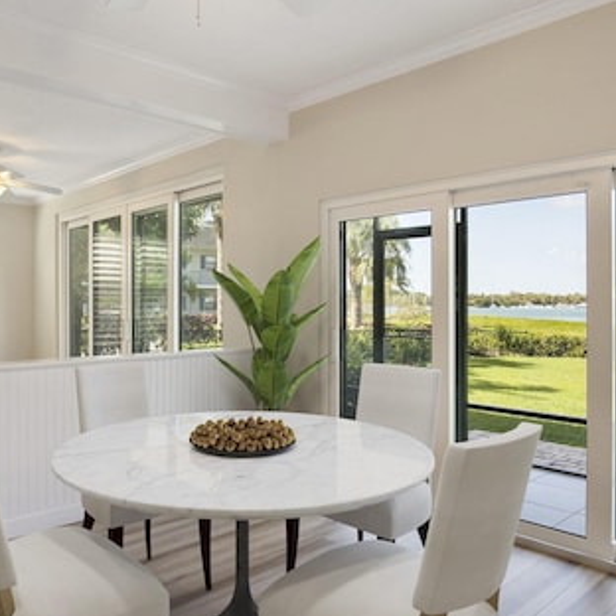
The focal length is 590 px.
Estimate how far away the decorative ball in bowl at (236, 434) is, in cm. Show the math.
Edge pixels: (188, 440), (295, 433)
Actual size: about 36.2 cm
Size in pixels = sqrt((295 - 188)^2 + (440 - 433)^2) = 107 px
Distance from the camera = focal length * actual size / size in pixels = 590 * 36.2 / 107 = 199.6 cm
